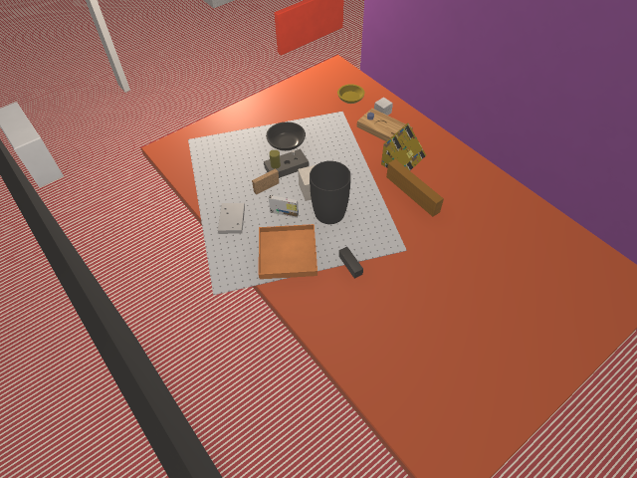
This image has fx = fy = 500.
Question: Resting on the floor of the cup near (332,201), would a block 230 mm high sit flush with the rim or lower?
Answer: No.

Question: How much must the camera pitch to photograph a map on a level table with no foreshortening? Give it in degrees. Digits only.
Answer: 37

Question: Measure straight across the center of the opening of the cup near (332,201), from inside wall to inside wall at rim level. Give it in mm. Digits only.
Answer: 83

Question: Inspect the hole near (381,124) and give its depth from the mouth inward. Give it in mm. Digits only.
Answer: 3

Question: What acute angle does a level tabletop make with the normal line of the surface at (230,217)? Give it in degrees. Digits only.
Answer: 89

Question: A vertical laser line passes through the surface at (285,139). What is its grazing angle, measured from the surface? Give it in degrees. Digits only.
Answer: 89

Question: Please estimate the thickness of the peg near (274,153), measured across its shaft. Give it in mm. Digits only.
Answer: 25

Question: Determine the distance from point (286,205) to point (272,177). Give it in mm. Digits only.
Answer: 98

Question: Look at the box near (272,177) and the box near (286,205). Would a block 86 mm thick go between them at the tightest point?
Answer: No.

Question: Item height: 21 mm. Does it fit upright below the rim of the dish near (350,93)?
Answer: No.

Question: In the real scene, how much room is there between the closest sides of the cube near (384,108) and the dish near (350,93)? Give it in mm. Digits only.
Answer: 49

